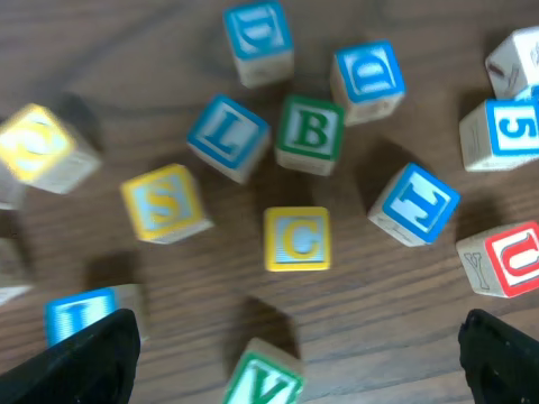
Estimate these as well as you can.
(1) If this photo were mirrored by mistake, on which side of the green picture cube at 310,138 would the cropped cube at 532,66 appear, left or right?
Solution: left
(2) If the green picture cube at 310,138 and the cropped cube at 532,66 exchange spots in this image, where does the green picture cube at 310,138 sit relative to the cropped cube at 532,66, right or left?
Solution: right
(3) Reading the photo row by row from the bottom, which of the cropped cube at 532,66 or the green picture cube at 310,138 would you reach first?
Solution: the green picture cube
